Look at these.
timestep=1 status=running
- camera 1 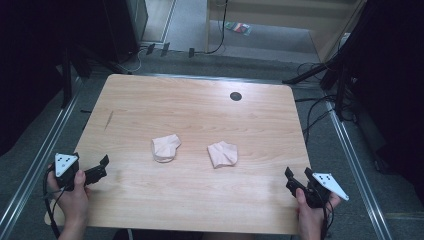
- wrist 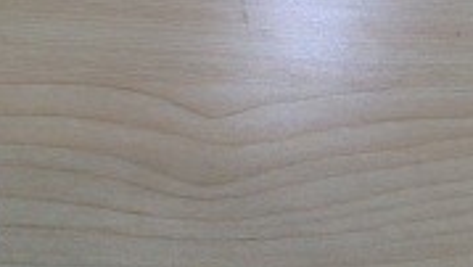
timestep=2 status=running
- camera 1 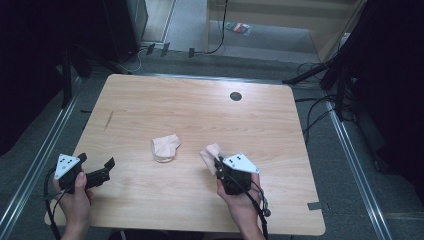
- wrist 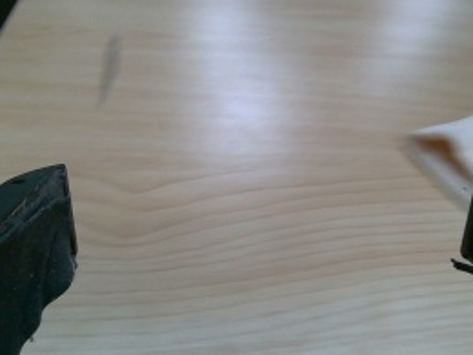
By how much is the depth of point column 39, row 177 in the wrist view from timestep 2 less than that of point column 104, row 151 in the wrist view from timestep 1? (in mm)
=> 78 millimeters.
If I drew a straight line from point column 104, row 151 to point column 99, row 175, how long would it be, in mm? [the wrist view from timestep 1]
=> 8 millimeters.
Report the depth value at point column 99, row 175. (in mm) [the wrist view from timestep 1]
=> 150 millimeters.
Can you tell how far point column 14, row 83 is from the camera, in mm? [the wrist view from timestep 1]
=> 169 millimeters.
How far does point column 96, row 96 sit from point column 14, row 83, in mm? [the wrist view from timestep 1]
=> 25 millimeters.
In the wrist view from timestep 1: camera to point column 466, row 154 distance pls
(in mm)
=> 171 millimeters.
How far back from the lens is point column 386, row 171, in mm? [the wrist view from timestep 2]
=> 219 millimeters.
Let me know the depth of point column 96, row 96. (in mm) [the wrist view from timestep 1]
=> 169 millimeters.
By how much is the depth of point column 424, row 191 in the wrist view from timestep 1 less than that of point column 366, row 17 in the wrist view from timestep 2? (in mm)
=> 230 millimeters.
